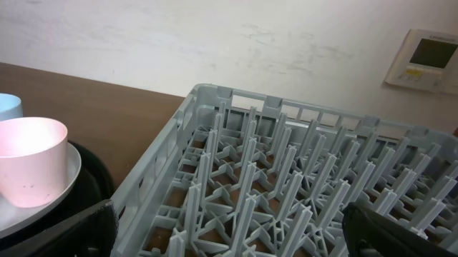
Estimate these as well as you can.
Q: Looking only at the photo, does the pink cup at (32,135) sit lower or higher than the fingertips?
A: higher
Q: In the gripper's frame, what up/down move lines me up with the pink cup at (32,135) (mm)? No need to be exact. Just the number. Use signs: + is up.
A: -51
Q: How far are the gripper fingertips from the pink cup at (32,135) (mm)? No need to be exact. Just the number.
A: 293
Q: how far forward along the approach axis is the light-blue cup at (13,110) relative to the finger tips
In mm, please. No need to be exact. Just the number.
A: 190
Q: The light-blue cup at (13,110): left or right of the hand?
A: left
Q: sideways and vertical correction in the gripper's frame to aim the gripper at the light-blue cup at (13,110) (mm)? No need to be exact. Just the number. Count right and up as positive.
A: -262, -26
